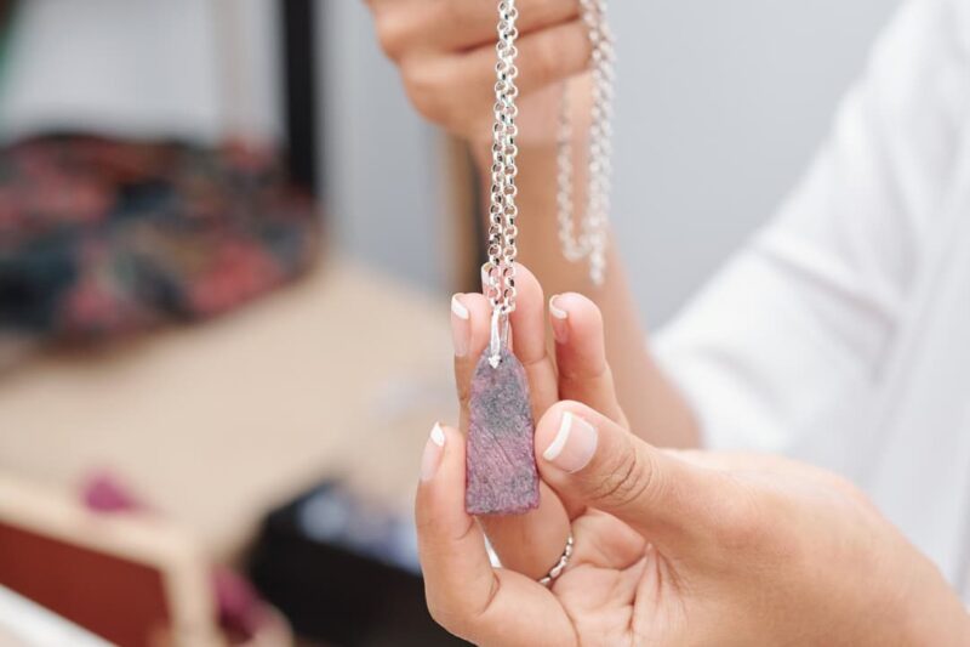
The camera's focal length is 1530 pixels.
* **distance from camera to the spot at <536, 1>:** 44.0 centimeters
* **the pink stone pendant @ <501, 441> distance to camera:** 38.3 centimeters
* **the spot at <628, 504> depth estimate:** 36.6 centimeters
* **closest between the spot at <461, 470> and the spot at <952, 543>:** The spot at <461, 470>
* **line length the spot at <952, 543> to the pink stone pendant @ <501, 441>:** 25.1 centimeters
